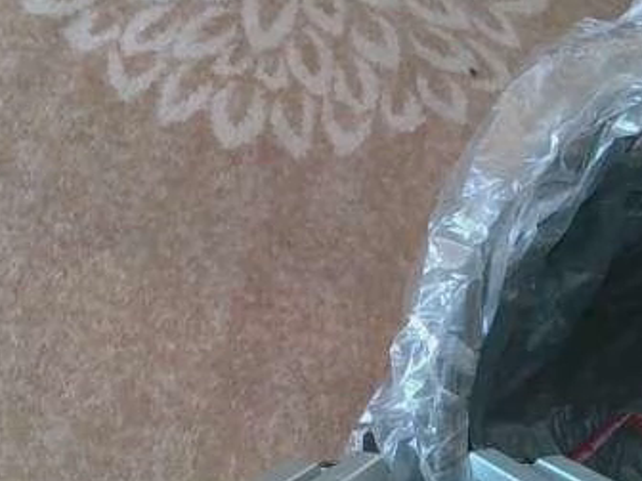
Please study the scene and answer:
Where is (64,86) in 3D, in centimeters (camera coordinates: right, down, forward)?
(-18.9, -11.3, 57.2)

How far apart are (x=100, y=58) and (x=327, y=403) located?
1.022 feet

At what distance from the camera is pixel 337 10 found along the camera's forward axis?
2.099 ft

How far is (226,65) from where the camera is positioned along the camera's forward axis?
601 mm

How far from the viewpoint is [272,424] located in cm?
49.8

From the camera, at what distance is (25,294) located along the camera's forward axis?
0.508 metres

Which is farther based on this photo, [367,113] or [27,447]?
[367,113]

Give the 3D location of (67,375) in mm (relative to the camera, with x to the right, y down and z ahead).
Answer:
(-162, 87, 492)

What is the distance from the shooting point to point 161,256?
532mm

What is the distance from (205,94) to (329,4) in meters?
0.139

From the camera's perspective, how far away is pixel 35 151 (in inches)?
21.61

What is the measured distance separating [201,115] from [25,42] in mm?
140

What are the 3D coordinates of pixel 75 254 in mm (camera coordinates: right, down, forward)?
(-166, 10, 524)

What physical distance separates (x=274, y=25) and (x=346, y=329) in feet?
0.855

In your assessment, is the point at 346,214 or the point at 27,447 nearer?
the point at 27,447

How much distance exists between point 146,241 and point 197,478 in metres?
0.166

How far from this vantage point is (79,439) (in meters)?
0.477

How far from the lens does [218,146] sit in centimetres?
57.2

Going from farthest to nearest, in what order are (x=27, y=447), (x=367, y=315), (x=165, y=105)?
(x=165, y=105), (x=367, y=315), (x=27, y=447)

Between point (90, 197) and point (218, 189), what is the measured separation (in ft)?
0.292

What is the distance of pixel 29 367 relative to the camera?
19.30 inches

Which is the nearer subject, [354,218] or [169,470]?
[169,470]

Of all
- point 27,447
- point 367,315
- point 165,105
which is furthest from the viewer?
point 165,105
